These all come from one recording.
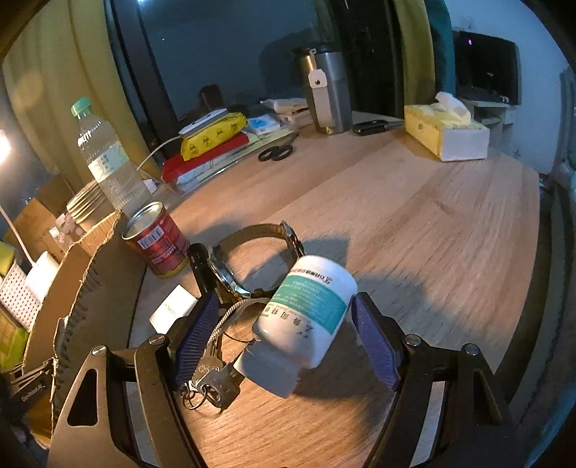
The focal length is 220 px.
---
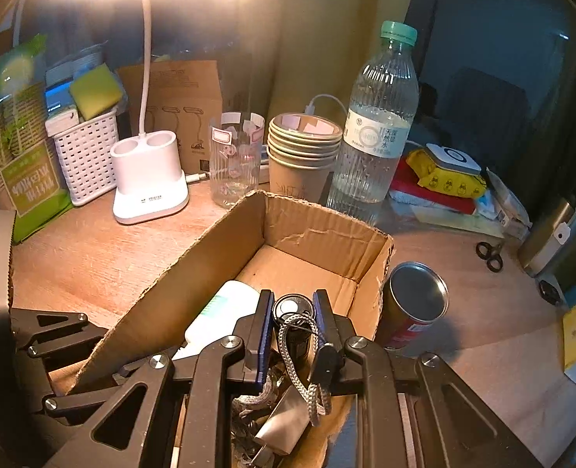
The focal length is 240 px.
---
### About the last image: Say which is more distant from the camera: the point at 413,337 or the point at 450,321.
The point at 450,321.

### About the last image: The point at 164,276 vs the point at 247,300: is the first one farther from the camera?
No.

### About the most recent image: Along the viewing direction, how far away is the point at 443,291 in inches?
Approximately 6.2 in.

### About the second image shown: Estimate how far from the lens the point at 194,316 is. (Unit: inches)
Approximately 6.9 in.

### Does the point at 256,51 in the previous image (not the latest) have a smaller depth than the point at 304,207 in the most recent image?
No.

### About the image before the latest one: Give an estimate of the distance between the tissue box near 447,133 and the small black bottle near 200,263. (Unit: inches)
Approximately 12.3 in.

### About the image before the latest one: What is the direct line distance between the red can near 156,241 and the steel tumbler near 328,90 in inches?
Approximately 12.6 in.

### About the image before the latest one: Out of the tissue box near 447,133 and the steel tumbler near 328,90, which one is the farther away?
The steel tumbler.

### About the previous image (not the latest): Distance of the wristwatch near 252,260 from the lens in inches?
Approximately 7.7 in.

